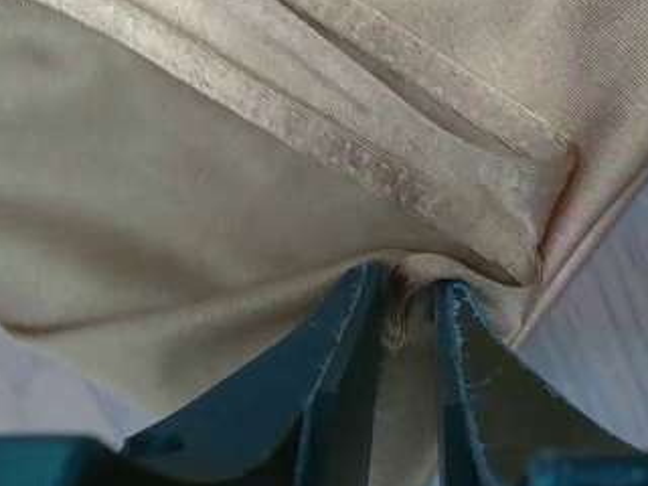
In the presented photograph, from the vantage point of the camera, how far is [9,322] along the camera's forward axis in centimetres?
16.8

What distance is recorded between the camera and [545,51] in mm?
131

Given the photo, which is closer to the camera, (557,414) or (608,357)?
(557,414)

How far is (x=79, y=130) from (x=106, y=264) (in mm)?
26

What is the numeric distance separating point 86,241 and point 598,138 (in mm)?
97

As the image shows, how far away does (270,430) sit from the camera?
8.0 centimetres

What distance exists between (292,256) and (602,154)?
2.37 inches

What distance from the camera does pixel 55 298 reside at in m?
0.162

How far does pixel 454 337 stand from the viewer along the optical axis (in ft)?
0.355

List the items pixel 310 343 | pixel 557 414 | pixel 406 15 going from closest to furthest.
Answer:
1. pixel 557 414
2. pixel 310 343
3. pixel 406 15

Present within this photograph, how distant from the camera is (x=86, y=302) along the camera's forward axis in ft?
0.530

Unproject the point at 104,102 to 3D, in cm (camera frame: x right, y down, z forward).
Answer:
(-3.9, -2.6, 14.8)

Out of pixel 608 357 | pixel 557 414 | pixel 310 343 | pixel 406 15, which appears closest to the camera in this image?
pixel 557 414

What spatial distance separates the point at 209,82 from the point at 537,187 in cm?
6.1

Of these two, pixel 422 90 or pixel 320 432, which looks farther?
pixel 422 90

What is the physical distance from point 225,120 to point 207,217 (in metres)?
0.019

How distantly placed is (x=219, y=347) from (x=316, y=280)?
24 millimetres

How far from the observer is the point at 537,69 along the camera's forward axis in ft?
0.433

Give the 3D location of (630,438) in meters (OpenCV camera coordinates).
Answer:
(0.063, 0.040, 0.159)

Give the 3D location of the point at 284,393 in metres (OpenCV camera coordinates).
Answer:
(-0.004, 0.017, 0.092)

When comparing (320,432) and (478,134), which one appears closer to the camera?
(320,432)

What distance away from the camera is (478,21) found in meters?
0.132

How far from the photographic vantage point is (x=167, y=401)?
0.167 meters
